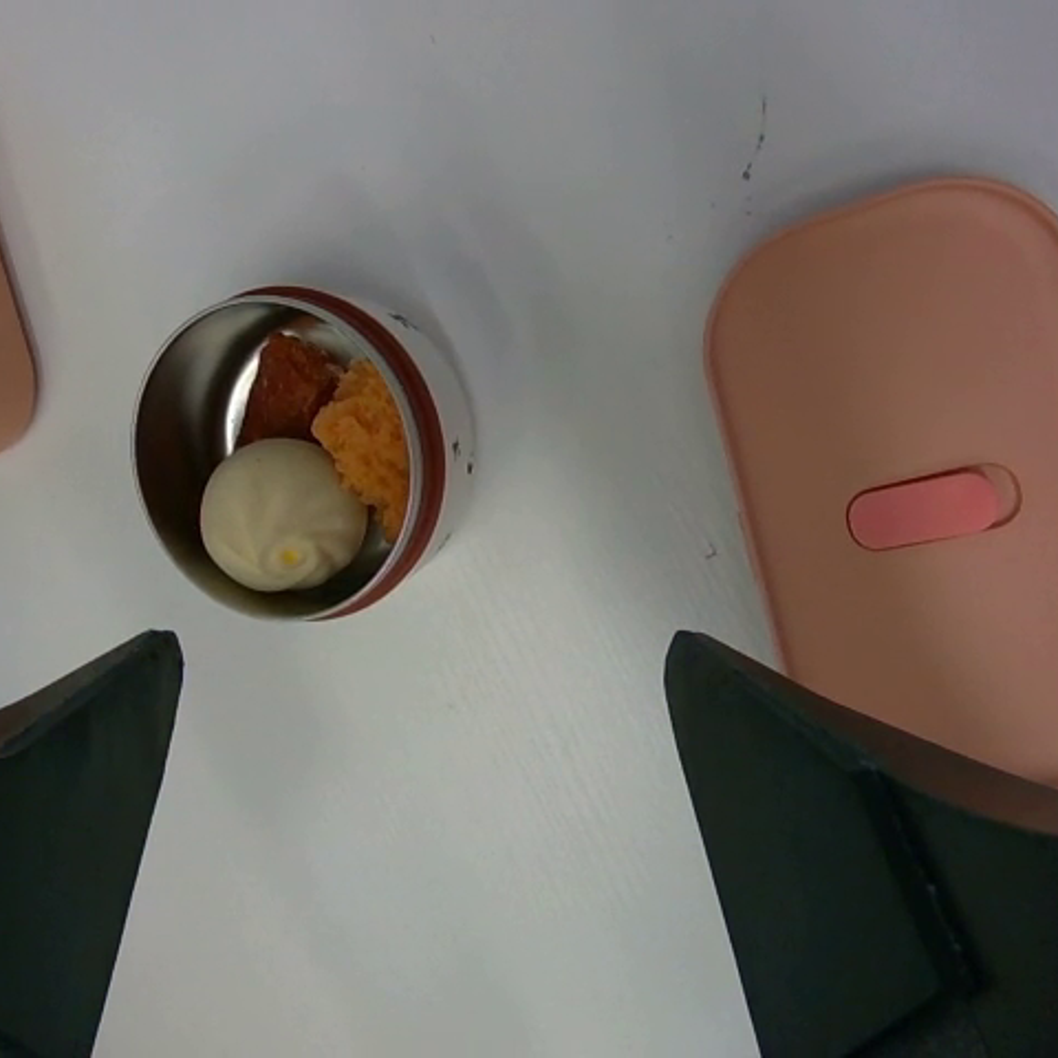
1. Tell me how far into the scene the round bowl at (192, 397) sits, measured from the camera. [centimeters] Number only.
31.2
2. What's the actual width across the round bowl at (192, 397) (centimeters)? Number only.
12.0
